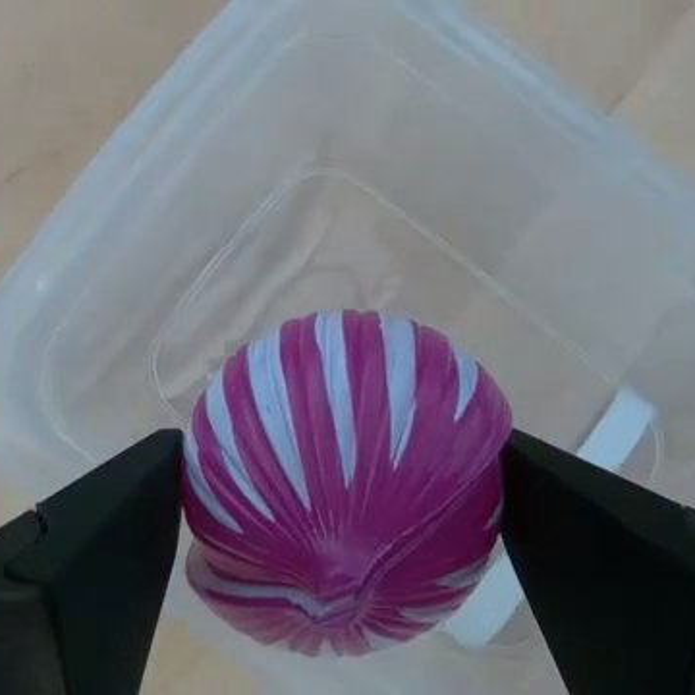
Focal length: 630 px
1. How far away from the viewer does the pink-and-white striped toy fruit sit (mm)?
89mm
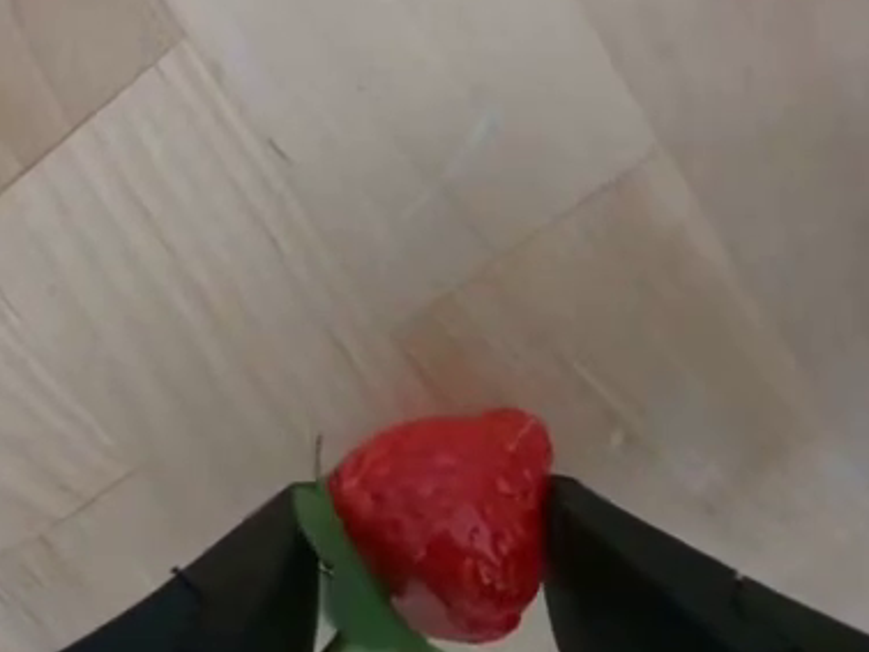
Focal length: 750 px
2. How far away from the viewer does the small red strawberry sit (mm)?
96mm
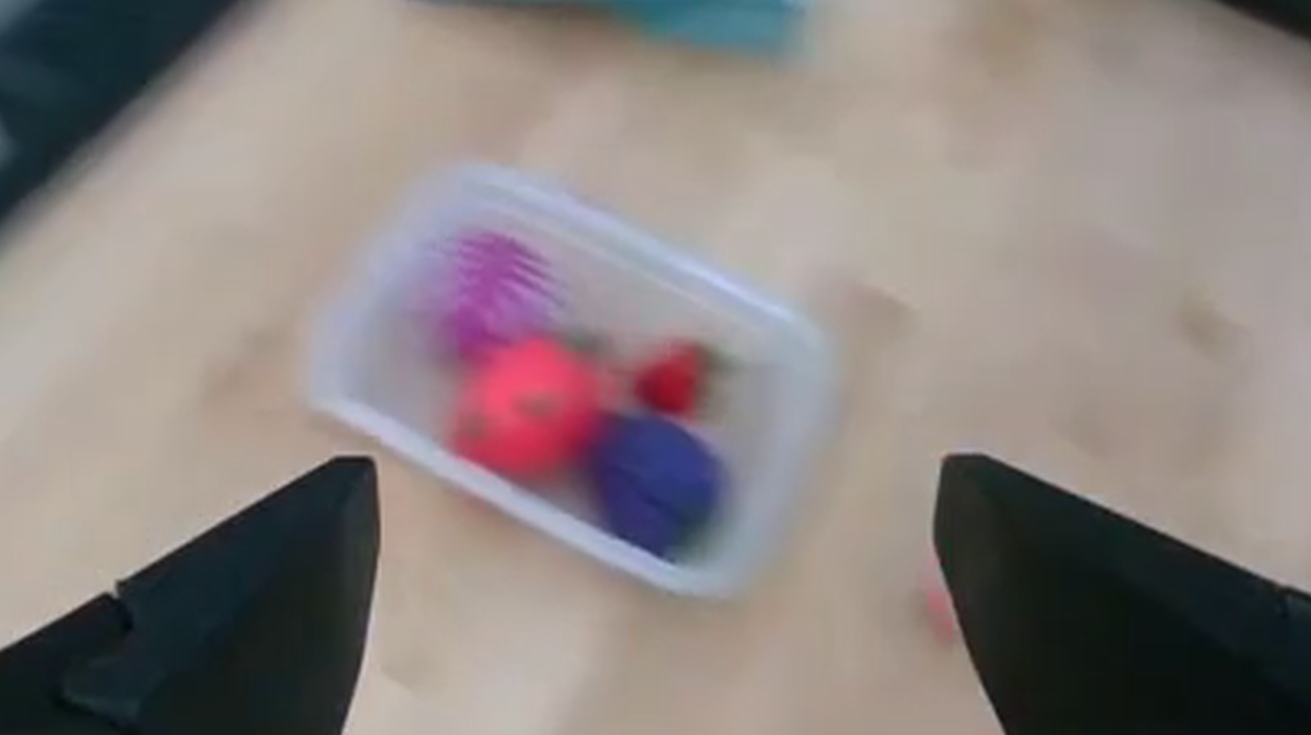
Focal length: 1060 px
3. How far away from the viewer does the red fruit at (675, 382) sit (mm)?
415mm
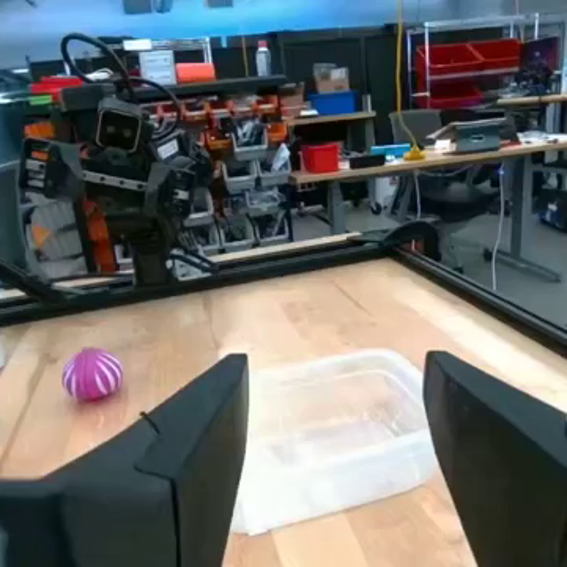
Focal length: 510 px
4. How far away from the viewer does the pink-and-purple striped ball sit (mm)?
475mm
